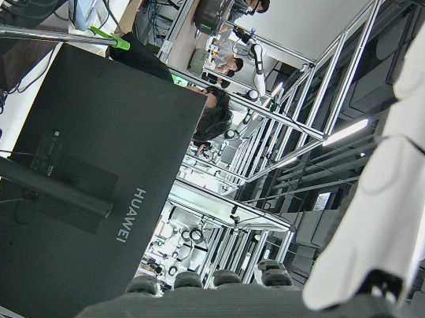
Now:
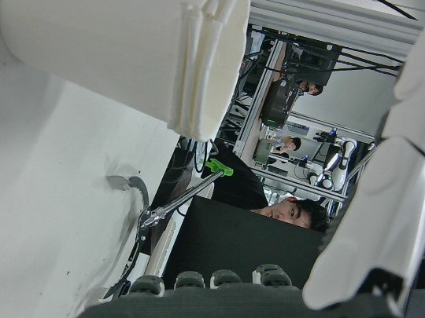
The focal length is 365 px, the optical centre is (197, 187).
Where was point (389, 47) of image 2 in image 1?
out of view
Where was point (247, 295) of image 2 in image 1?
on the gripper
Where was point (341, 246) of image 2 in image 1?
on the gripper
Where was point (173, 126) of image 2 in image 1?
out of view
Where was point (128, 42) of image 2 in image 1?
out of view
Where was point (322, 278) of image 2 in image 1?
on the gripper
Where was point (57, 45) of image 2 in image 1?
out of view
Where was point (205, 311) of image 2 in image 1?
on the gripper
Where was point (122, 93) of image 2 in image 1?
out of view
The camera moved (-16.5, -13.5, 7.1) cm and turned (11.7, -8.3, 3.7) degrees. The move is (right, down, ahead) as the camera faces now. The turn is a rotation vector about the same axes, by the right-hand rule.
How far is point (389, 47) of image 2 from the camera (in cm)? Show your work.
Same point in image 1: out of view, so can't triangulate
Estimated depth ≈ 57.7 cm
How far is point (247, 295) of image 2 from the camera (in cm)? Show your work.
Same point in image 1: it moves with the camera, so can't triangulate
Estimated depth ≈ 9.5 cm
